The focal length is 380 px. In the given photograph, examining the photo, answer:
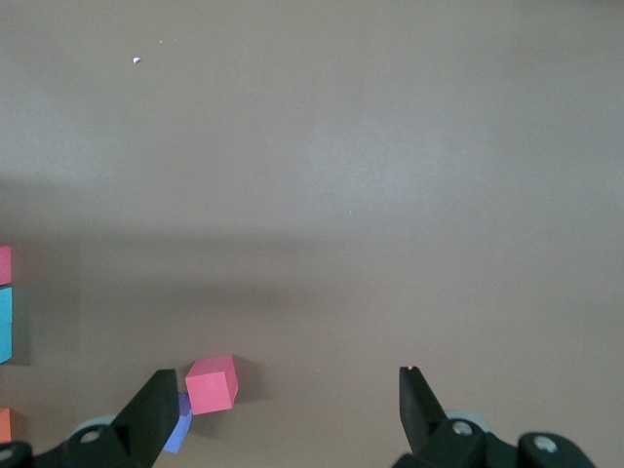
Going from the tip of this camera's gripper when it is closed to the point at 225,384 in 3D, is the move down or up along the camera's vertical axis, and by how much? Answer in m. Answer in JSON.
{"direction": "down", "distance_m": 0.158}

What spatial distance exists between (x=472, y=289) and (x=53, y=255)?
2.178 ft

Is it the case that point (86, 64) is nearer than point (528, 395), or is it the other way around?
point (86, 64)

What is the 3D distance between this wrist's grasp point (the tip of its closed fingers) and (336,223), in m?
0.429

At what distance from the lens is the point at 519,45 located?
556mm

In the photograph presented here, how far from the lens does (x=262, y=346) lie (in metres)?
0.604

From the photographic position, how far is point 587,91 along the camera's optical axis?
56.1 centimetres

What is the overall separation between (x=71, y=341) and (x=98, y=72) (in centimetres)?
42.5

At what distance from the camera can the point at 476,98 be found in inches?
22.18

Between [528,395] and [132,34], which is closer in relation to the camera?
[132,34]

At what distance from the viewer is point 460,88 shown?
562 millimetres

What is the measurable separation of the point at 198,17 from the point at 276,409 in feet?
2.041

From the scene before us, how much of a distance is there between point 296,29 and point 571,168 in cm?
46.6

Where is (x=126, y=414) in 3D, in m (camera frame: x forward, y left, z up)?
(0.115, 0.058, -0.055)

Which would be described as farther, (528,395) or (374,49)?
(528,395)

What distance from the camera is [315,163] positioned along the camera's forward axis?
0.575 metres

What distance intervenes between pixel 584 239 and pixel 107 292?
755 millimetres

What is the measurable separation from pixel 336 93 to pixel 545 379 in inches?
22.22

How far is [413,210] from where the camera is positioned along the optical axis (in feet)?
1.904

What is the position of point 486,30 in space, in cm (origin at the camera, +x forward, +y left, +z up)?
(55.4, -25.5, 30.4)

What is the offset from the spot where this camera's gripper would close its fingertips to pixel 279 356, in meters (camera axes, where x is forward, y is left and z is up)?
(0.441, 0.045, -0.134)

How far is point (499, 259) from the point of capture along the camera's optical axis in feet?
1.926

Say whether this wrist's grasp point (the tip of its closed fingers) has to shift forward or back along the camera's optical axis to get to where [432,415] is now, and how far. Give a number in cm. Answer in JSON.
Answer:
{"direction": "back", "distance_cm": 4.9}

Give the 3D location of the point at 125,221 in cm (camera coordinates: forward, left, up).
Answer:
(58.5, 29.4, 2.1)

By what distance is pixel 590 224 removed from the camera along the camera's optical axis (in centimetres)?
58.1
